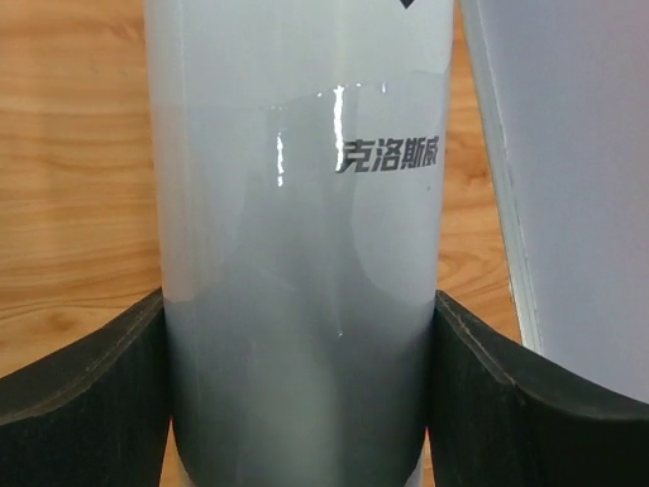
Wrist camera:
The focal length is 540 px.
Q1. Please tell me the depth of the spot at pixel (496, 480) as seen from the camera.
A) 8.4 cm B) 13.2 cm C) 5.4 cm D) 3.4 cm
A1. A

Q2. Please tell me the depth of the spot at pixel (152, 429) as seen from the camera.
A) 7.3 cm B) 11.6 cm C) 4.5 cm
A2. B

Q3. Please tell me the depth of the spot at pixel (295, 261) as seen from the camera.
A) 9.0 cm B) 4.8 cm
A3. A

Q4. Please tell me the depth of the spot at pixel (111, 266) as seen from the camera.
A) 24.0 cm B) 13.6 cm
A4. A

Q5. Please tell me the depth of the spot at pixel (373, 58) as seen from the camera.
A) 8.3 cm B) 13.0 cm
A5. A

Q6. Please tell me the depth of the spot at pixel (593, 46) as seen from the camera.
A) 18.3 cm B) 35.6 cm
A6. B

